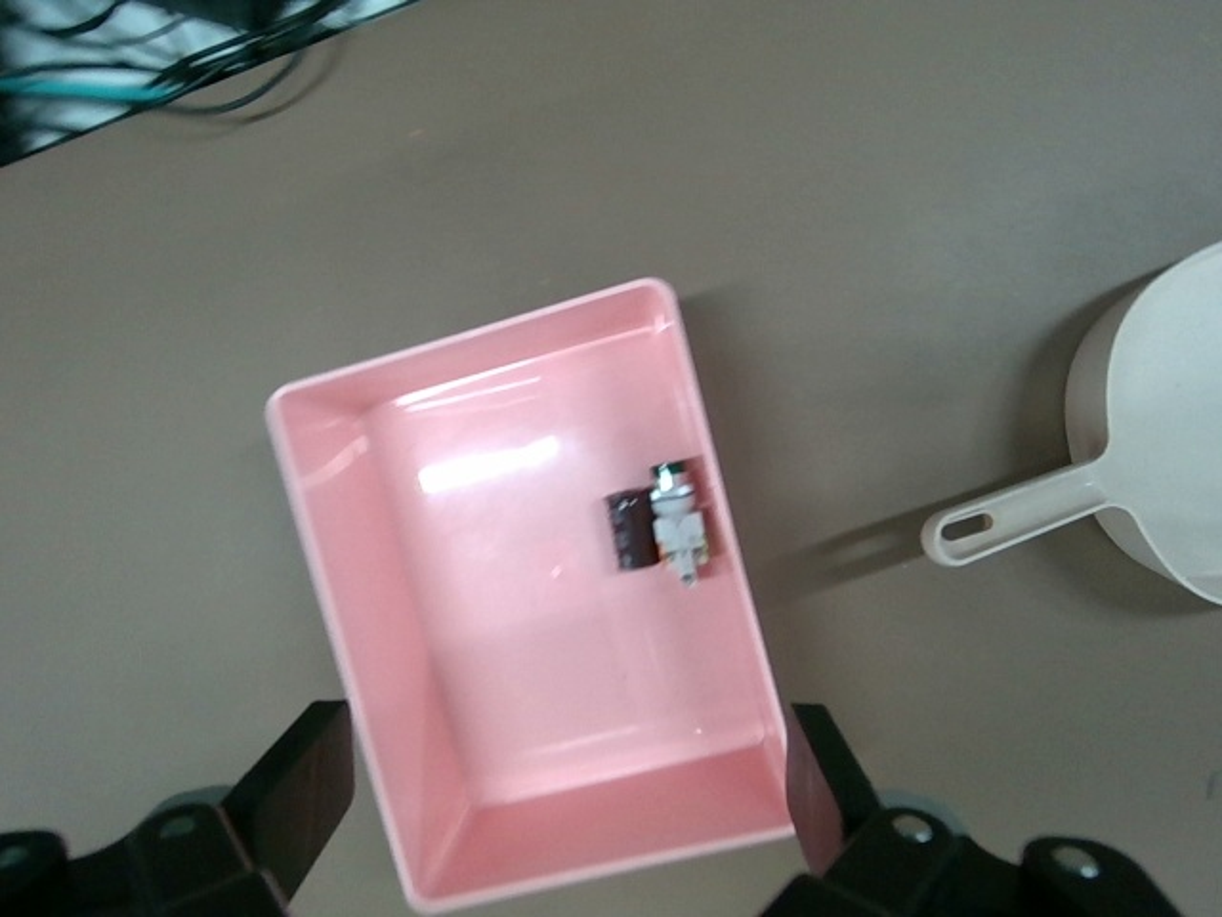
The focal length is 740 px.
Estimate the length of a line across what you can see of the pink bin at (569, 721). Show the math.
Actual size ≈ 31.6 cm
Edge pixels: (465, 333), (603, 874)
Size in the image = √((603 - 465)² + (874 - 333)²) = 558 px
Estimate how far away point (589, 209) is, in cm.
51.2
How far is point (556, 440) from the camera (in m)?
0.516
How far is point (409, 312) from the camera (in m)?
0.522
